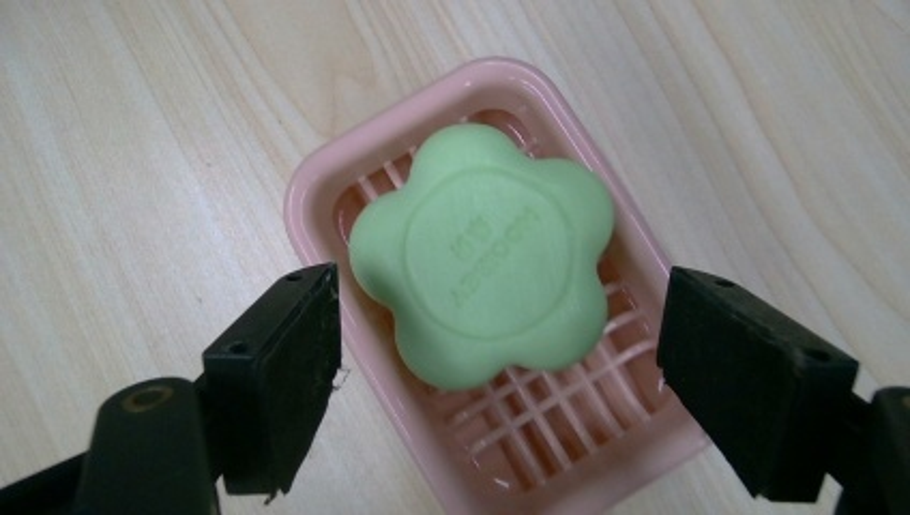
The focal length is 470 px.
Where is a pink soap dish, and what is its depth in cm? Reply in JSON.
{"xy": [548, 443], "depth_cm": 14.0}
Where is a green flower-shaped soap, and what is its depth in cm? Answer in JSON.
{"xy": [479, 243], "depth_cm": 10.5}
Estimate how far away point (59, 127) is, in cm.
16.4
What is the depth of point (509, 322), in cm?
10.4
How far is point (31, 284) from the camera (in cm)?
16.0
